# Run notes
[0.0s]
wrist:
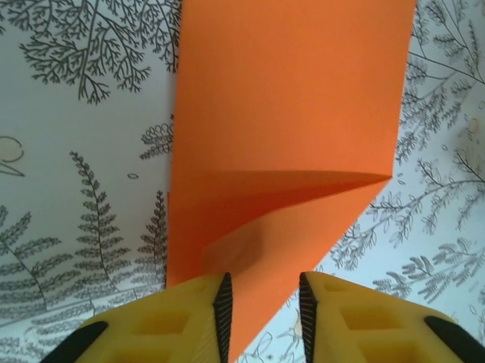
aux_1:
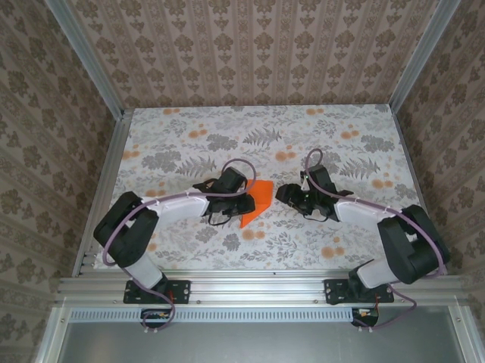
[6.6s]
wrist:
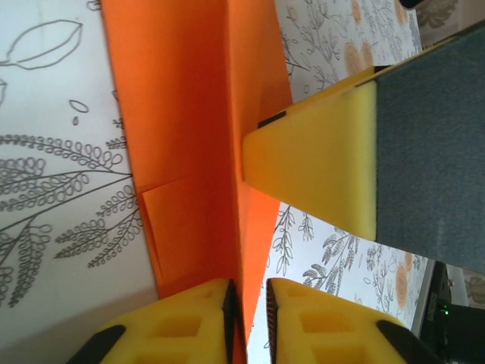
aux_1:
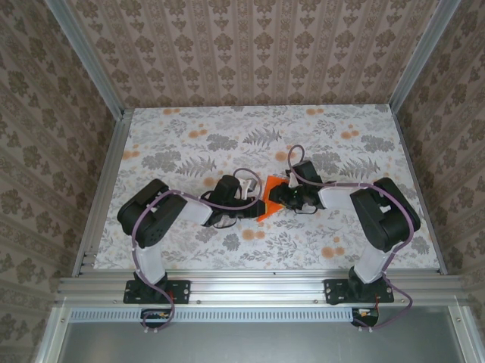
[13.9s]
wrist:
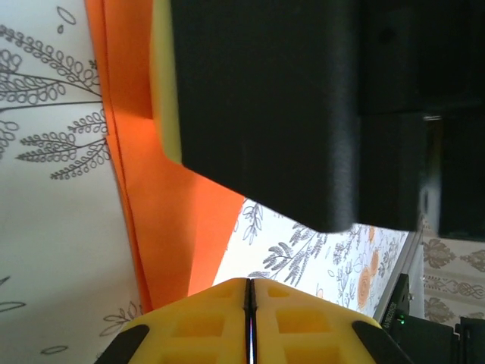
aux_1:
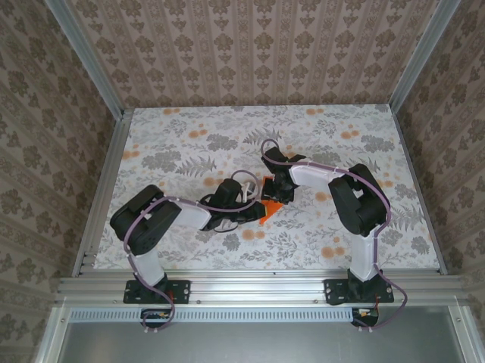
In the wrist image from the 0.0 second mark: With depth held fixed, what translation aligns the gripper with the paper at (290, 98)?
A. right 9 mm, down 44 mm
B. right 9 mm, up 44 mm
B
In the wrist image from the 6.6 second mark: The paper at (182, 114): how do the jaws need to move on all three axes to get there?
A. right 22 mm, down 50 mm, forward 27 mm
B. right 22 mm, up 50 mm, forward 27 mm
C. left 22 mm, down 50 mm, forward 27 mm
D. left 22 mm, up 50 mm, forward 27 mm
D
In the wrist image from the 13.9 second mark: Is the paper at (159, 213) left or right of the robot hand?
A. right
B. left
B
